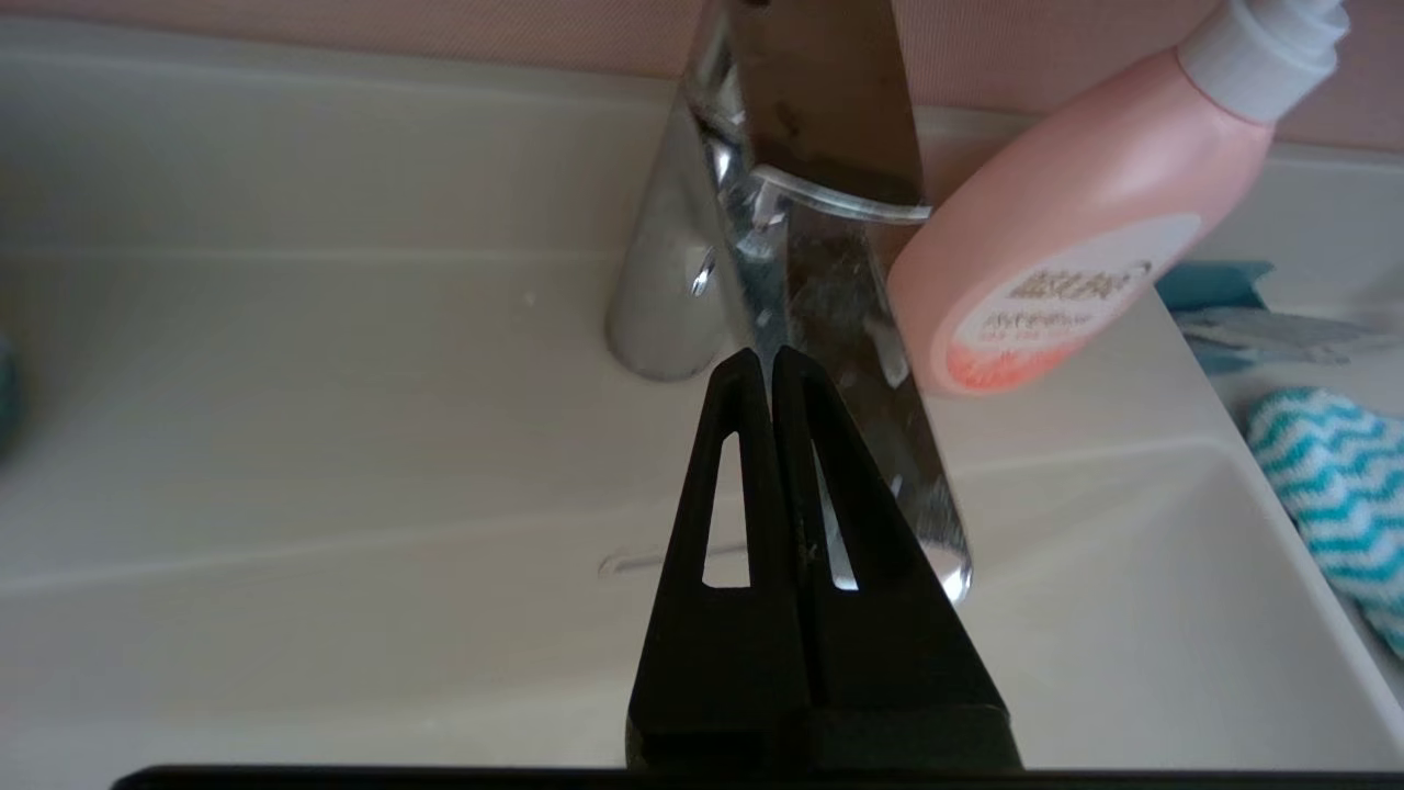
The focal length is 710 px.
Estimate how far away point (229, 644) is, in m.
0.255
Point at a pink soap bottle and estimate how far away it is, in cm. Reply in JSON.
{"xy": [1089, 204], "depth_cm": 21.9}
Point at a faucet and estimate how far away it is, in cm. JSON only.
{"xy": [782, 116], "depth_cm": 14.0}
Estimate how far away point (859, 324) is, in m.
0.146
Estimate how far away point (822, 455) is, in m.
0.109
